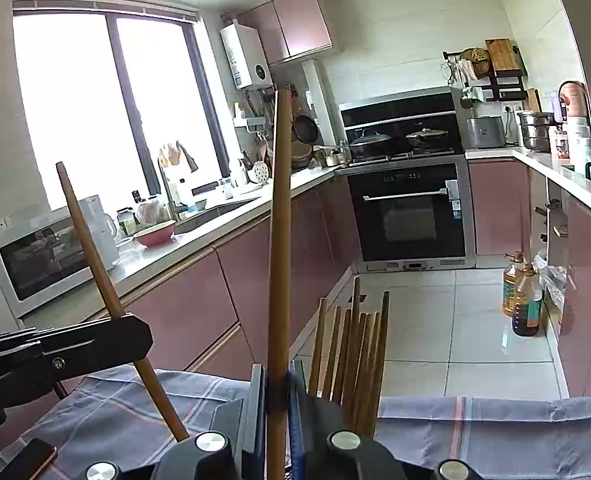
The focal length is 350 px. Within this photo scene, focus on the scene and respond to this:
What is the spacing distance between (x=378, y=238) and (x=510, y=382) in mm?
1416

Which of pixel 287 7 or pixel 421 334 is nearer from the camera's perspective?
pixel 421 334

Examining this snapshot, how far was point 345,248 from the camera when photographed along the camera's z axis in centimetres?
253.2

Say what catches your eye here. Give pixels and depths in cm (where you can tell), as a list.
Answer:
- blue plaid cloth (557, 453)
- phone (22, 472): 29.7 cm

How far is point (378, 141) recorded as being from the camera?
238.3cm

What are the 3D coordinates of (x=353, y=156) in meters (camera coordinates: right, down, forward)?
(0.420, -0.616, 2.498)

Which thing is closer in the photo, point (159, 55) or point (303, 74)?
point (159, 55)

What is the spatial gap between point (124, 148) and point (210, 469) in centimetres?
194.2

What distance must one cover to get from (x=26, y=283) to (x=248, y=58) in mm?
2203

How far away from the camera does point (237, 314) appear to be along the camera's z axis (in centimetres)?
132.5

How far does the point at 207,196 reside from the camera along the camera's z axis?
78.42 inches

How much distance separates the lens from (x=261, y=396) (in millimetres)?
94

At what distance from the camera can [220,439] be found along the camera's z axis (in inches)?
2.86

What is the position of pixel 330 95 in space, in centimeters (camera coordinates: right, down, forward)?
(30.2, -120.5, 275.4)

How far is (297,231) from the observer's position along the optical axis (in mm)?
1889

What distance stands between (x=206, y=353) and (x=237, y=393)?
77.0 centimetres

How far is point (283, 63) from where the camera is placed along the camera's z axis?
2593 millimetres

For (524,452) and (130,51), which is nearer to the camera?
(524,452)
